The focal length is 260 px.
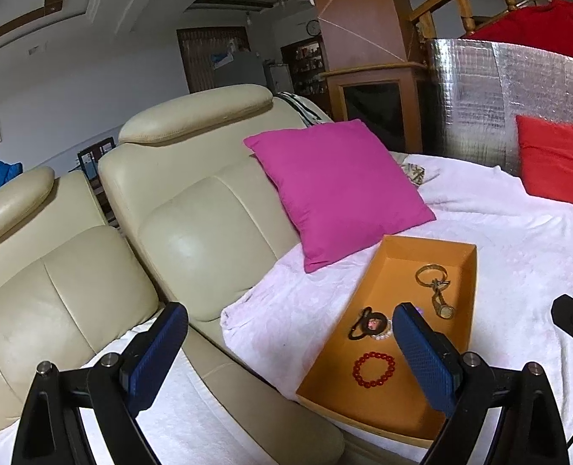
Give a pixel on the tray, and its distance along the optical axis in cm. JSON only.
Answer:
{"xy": [429, 243], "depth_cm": 46.5}

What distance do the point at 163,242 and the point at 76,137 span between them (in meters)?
3.67

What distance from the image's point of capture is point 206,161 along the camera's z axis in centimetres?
66.5

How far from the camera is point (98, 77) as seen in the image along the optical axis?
2561 millimetres

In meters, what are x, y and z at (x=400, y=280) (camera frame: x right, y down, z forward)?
(0.224, 0.095, 0.474)

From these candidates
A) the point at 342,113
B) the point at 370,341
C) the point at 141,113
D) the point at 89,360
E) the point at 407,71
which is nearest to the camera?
the point at 370,341

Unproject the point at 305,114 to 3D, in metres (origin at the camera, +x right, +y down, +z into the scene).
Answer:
(0.075, -0.467, 0.960)

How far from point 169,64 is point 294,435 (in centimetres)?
469.8

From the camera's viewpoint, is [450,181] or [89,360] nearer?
[89,360]

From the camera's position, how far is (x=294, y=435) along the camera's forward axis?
295 millimetres

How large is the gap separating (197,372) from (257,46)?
227.62 inches

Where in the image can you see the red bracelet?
[375,369]

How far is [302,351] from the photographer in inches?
16.35

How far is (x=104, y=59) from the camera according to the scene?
2513mm

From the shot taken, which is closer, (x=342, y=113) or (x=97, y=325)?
(x=97, y=325)

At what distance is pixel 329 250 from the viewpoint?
1.853 ft

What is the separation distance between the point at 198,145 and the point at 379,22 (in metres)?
0.88

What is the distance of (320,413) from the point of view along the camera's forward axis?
288mm

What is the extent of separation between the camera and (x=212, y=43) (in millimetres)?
3715
